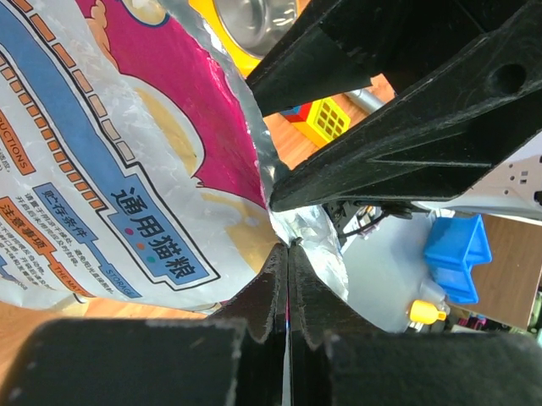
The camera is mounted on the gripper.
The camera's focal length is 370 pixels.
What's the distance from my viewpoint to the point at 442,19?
about 12.9 centimeters
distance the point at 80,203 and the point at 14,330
about 28.3 centimeters
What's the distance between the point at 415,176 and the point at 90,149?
about 12.1 centimeters
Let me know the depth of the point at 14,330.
about 34.2 centimeters
